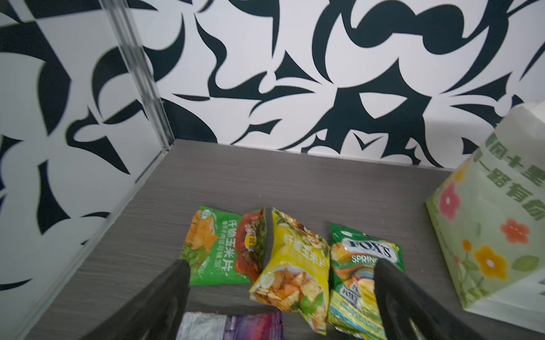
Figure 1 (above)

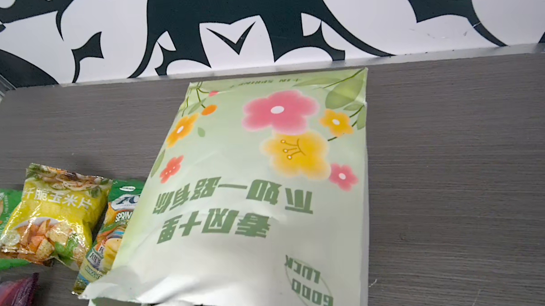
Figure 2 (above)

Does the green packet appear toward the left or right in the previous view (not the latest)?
right

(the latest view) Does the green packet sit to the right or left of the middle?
left

